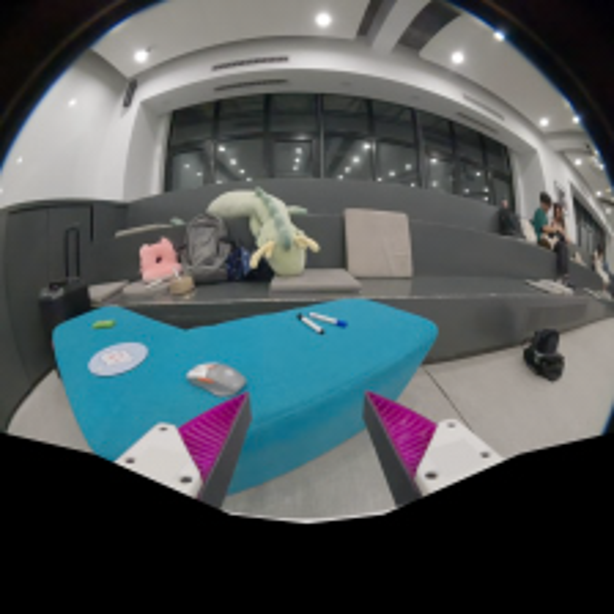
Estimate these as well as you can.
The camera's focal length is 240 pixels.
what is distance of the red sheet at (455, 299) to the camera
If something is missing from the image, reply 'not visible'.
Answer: not visible
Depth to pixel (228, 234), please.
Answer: Depth: 1.51 m.
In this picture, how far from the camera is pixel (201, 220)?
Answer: About 1.37 m from the camera.
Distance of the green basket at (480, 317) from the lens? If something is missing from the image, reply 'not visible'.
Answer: not visible
